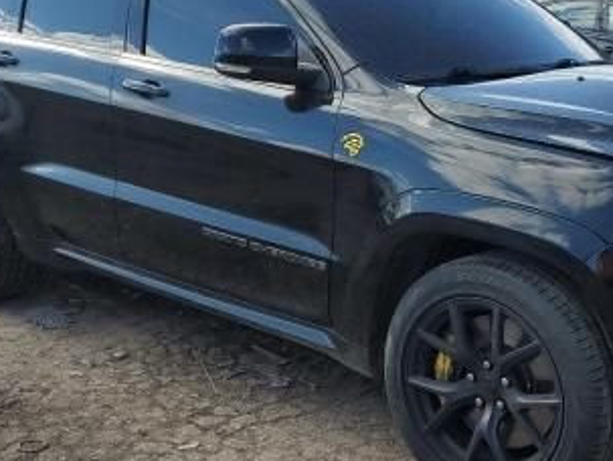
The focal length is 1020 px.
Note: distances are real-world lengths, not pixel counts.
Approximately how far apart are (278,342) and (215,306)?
74 cm

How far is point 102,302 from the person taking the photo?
5.29 meters

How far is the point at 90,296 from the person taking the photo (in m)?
5.39

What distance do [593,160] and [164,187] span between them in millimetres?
1815

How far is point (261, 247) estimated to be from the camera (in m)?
3.70

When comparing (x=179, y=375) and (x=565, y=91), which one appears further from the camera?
(x=179, y=375)

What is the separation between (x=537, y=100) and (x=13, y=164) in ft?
8.35

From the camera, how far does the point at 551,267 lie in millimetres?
2904

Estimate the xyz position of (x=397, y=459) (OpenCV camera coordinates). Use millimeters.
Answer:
(324, 817, 3592)

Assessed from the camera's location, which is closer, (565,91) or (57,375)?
(565,91)

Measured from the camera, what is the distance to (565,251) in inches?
111

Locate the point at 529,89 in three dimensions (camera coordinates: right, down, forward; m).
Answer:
(0.75, -0.48, 3.39)

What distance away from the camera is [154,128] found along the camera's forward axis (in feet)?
13.3

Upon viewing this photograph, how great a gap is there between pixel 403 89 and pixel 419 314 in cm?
76

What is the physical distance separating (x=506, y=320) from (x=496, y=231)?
11.0 inches

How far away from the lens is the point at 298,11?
12.1 feet

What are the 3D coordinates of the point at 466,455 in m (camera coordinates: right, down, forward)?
(0.51, 0.72, 3.19)

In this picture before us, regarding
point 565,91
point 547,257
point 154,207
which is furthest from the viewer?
point 154,207

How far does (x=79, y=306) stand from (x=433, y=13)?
240 centimetres

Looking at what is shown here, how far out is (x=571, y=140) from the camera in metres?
2.93

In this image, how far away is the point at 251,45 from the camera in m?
3.37

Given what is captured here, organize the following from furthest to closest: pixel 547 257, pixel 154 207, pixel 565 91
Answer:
pixel 154 207, pixel 565 91, pixel 547 257

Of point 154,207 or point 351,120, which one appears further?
point 154,207
